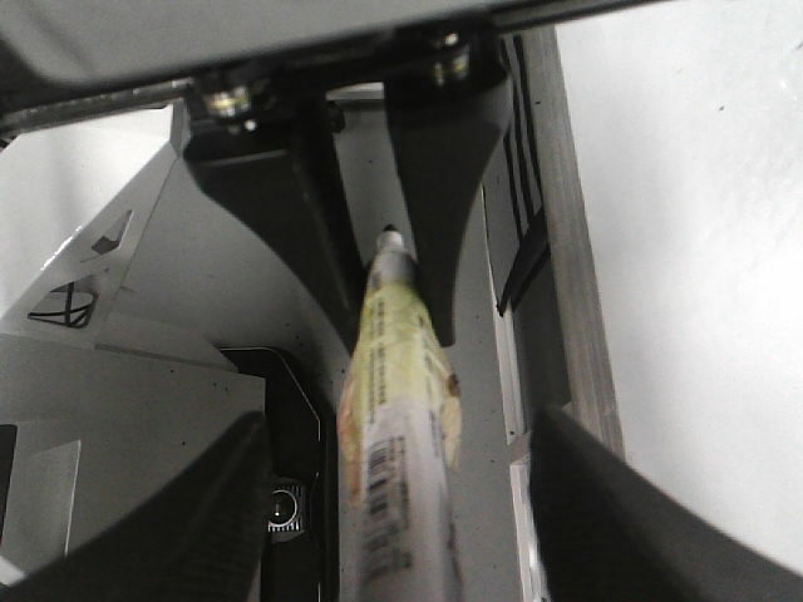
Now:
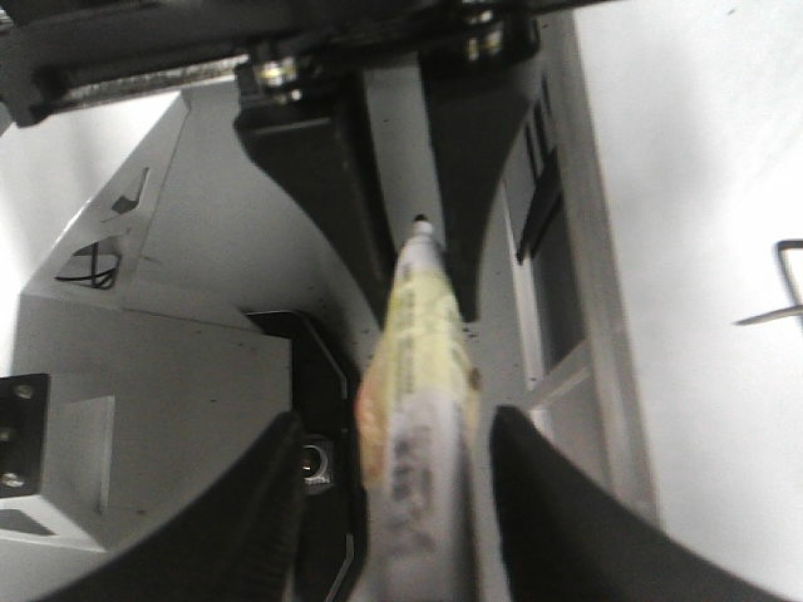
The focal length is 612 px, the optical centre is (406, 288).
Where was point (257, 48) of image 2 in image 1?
moved
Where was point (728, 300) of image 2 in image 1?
[716, 386]
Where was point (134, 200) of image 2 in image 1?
[116, 240]
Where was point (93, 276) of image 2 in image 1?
[67, 312]
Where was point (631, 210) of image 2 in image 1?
[620, 286]
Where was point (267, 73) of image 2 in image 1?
moved
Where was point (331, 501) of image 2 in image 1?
[302, 549]
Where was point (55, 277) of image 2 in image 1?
[29, 314]
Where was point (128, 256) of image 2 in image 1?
[105, 294]
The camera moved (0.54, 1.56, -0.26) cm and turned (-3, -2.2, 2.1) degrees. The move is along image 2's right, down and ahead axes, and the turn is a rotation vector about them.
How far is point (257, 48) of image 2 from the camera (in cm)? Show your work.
Match in image 1: it moved, so can't triangulate
Depth ≈ 12.3 cm
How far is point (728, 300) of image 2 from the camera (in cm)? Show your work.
Match in image 1: (716, 386)
Lens distortion: small
With the camera's turn undone = (716, 386) rotated by (3, 2.2, -2.1) degrees = (747, 343)
Disparity in y = 343 - 300 = 43 px
Pixels from centre = 343 - 288 = 55 px
Depth = (focal length · move down - pixels from centre · move ahead) / disparity = (612 · 1.56 - 55 · (-0.26)) / 43 = (954.72 - (-14.3)) / 43 = 969.02 / 43 = 22.5 cm
